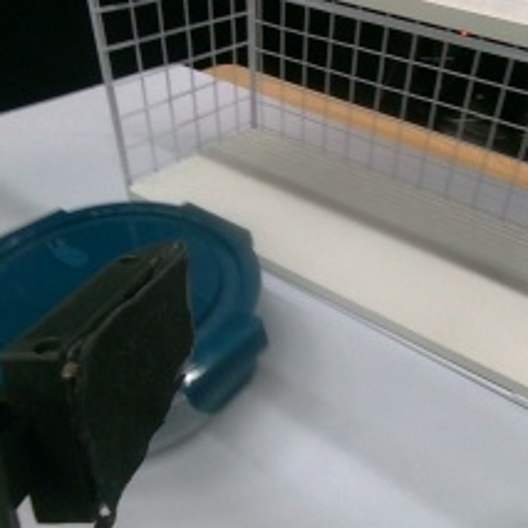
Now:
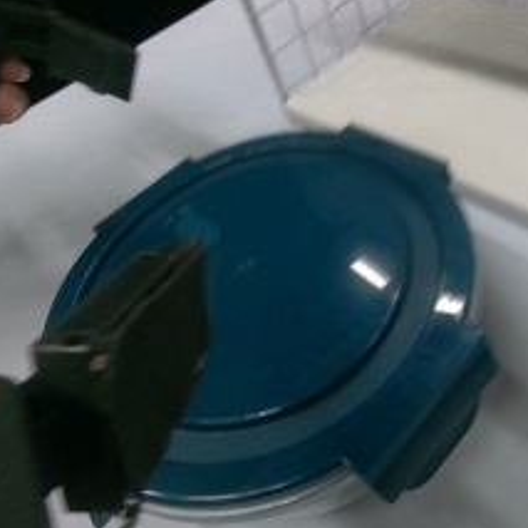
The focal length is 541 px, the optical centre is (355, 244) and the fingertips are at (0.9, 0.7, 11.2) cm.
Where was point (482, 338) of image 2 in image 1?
[261, 325]
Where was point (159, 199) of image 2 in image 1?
[37, 233]
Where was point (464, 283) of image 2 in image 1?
[253, 298]
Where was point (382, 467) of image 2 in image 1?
[196, 386]
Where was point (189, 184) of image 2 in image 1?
[64, 225]
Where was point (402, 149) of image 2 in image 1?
[226, 222]
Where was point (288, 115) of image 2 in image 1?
[131, 195]
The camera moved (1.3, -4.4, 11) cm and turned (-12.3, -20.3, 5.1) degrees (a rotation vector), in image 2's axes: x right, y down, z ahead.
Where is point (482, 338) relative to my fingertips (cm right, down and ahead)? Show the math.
Same point in image 1: (261, 325)
Lens distortion: small
Without the rotation = (261, 325) rotated by (12.3, 20.3, -5.1) degrees = (458, 207)
Shift in y = 207 - 338 = -131 px
Pixels from centre = 207 - 244 = -37 px
Depth = (focal length × move down - pixels from centre × move ahead) / shift = (541 × (-4.4) - (-37) × 11) / (-131) = (-2380.4 - (-407)) / (-131) = -1973.4 / (-131) = 15.1 cm
Right of the camera = (x - centre x) × depth / focal length = (482 - 355) × 15.1 / 541 = 3.5 cm
Down from the camera = (y - centre y) × depth / focal length = (338 - 244) × 15.1 / 541 = 2.6 cm
From the fingertips = (right, down, depth) - fingertips = (3.5, 2.6, 15.1) - (0.9, 0.7, 11.2) = (2.6, 1.9, 3.9) cm
Between the fingers? no
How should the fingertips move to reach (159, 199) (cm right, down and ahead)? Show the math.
Same point in image 1: (37, 233)
Lens distortion: small
Without the rotation = (37, 233) rotated by (12.3, 20.3, -5.1) degrees = (250, 140)
Shift in x = 250 - 159 = 91 px
Pixels from centre = 250 - 355 = -105 px
Depth = (focal length × move right - pixels from centre × move ahead) / shift = (541 × 1.3 - (-105) × 11) / 91 = (703.3 - (-1155)) / 91 = 1858.3 / 91 = 20.4 cm
Right of the camera = (x - centre x) × depth / focal length = (159 - 355) × 20.4 / 541 = -7.4 cm
Down from the camera = (y - centre y) × depth / focal length = (199 - 244) × 20.4 / 541 = -1.7 cm
From the fingertips = (right, down, depth) - fingertips = (-7.4, -1.7, 20.4) - (0.9, 0.7, 11.2) = (-8.3, -2.4, 9.2) cm
Between the fingers? no
